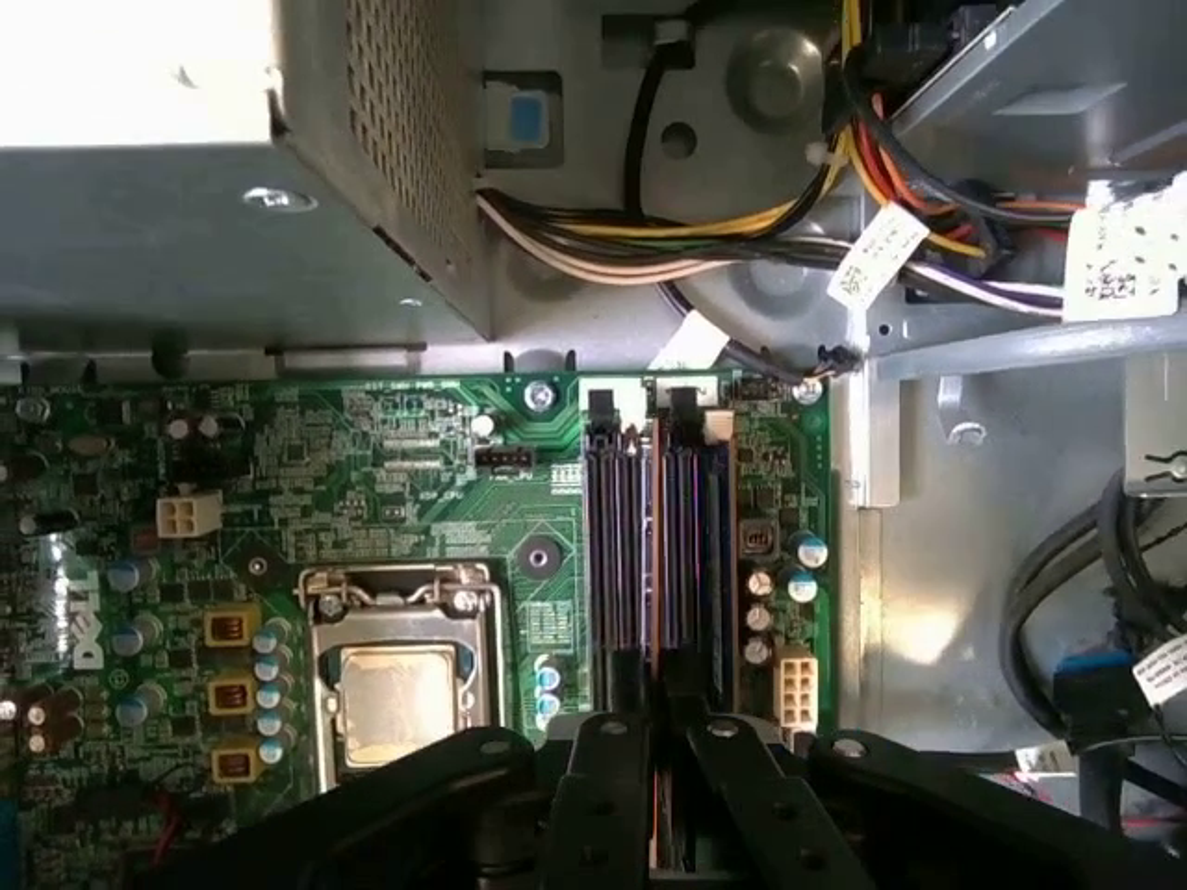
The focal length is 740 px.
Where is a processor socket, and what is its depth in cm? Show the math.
Location: (397, 690)
Endpoints: (339, 708), (456, 704)
Size in pixels = sqrt((456 - 339)^2 + (708 - 704)^2) = 117 px
Actual size ≈ 3.1 cm
Distance = focal length * actual size / size in pixels = 740 * 3.1 / 117 = 19.6 cm
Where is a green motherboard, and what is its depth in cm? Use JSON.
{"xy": [232, 555], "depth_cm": 19.5}
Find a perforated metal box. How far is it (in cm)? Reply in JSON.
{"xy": [232, 175], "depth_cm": 6.0}
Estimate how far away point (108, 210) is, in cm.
6.8
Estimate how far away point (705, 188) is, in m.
0.204
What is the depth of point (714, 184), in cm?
20.5
